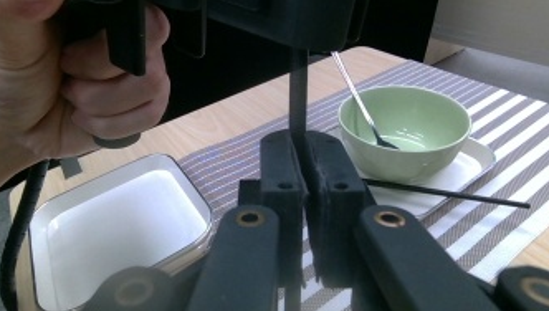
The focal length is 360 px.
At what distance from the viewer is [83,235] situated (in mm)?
346

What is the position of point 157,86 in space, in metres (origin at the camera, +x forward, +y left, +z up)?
(0.164, 0.054, 0.032)

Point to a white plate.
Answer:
(452, 172)

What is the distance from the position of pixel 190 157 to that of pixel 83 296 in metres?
0.192

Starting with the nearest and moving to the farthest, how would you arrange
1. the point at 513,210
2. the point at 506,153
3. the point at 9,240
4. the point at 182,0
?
1. the point at 182,0
2. the point at 9,240
3. the point at 513,210
4. the point at 506,153

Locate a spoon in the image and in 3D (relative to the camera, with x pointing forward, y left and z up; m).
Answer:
(361, 101), at (0.382, -0.092, 0.057)

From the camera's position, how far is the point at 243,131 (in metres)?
0.476

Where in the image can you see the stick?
[296, 90]

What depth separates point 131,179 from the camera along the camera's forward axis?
0.403m

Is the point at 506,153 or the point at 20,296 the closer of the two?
the point at 20,296

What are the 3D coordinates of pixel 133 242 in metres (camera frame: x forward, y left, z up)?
(0.334, 0.132, -0.081)

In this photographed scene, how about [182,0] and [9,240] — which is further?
[9,240]

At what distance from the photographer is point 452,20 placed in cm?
164.2

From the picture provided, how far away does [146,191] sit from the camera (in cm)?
38.9

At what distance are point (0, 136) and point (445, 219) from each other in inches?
13.18

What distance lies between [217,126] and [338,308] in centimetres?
29.7

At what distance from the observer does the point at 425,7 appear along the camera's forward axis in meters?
1.269

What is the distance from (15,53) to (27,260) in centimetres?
28.2

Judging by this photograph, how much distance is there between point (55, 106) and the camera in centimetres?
17.0

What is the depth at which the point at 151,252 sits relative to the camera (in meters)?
0.323
